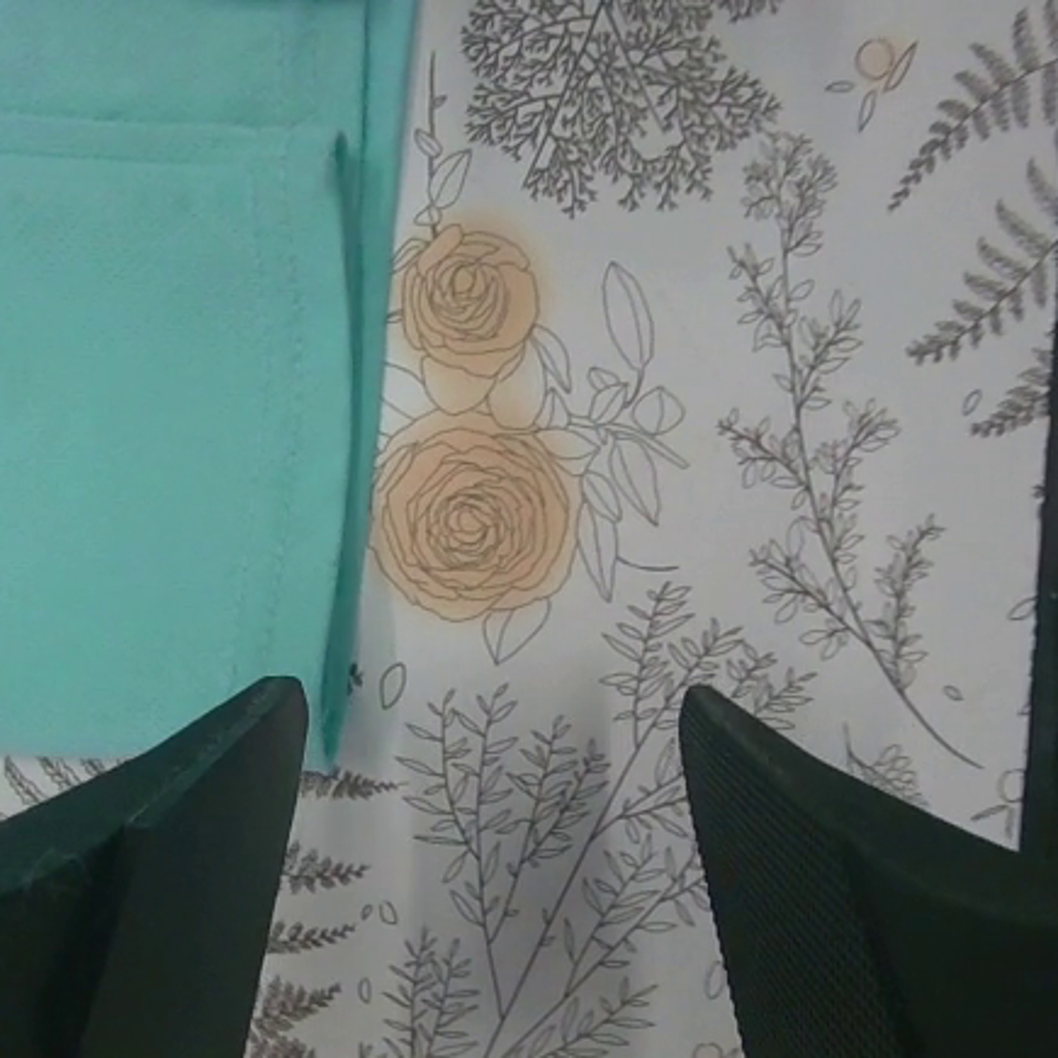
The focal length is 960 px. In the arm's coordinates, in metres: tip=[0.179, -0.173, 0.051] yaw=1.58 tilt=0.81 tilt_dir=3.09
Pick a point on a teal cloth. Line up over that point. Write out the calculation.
Teal cloth: pixel (62, 242)
Where the gripper would land: (476, 669)
Error right in the picture ~ -0.077 m
Error up in the picture ~ 0.081 m
Picture right, in the arm's axes = (cos(yaw), sin(yaw)) = (cos(1.58), sin(1.58)) = (-0.009, 1.000)
Picture up, in the arm's axes = (-sin(yaw), cos(yaw)) = (-1.000, -0.009)
Move = error right * picture right + error up * picture up = -0.077 * (-0.009, 1.000) + 0.081 * (-1.000, -0.009) = (-0.080, -0.078) m
Goal = tip + move = (0.179, -0.173) + (-0.080, -0.078) = (0.099, -0.251) m
Length of the move = sqrt((-0.080)**2 + (-0.078)**2) = 0.112 m
Lined up to begin with (within 0.02 m)? 0.112 >= 0.02, so no
